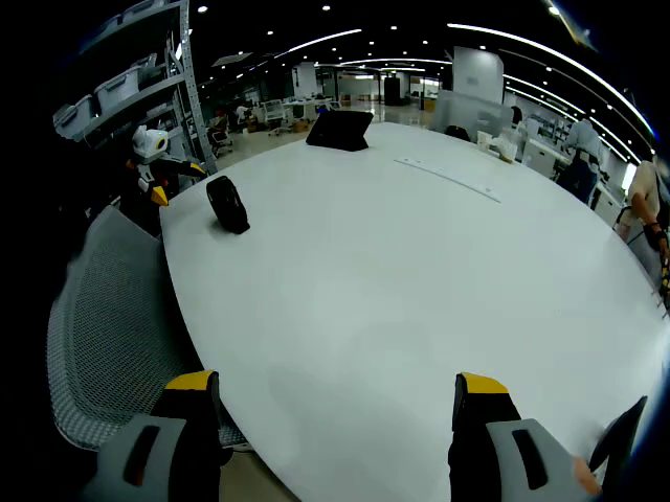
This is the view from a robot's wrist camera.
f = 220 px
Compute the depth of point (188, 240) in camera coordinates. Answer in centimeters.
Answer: Approximately 35.6 centimeters.
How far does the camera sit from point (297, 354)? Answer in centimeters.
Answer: Around 20.1 centimeters.
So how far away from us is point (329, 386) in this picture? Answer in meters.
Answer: It's 0.176 meters away.
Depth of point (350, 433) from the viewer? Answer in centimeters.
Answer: I'd estimate 14.5 centimeters.
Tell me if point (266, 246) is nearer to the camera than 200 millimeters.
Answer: no
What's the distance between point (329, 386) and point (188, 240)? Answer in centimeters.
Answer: About 36.5 centimeters.
